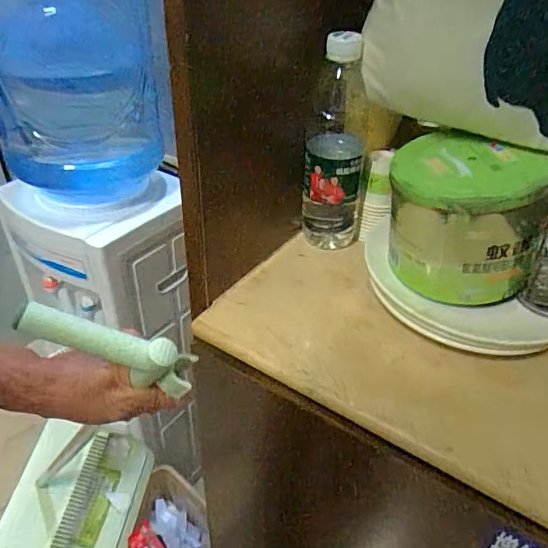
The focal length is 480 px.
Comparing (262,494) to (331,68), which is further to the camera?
(262,494)

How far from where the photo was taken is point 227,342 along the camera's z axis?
1.477 feet

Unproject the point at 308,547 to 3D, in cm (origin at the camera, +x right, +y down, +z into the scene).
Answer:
(7.6, 60.3, 106.8)

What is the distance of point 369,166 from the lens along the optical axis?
54.1 cm

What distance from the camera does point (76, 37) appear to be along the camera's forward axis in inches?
28.17

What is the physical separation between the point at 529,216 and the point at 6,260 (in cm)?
140.8

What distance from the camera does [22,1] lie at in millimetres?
667

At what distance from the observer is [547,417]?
38.7 cm

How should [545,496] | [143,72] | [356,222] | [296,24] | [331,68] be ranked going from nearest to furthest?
[545,496] → [296,24] → [331,68] → [356,222] → [143,72]

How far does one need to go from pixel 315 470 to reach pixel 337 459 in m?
0.06

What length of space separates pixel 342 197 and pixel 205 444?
0.79 m

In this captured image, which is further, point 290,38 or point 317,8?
point 290,38

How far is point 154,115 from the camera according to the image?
819mm

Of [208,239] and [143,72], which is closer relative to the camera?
[208,239]

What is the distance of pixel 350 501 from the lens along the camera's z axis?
1065 mm

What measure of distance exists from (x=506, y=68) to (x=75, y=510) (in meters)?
1.00

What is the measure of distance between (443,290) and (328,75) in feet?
0.76

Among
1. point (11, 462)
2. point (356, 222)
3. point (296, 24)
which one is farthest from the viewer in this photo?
point (11, 462)

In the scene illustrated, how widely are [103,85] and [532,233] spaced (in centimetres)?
67.5

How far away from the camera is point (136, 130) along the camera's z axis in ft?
2.80

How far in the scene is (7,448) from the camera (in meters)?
1.36

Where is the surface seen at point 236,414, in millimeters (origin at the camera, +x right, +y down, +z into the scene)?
(-84, 318, 1101)

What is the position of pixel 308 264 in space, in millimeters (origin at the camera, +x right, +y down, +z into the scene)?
(39, -11, 547)
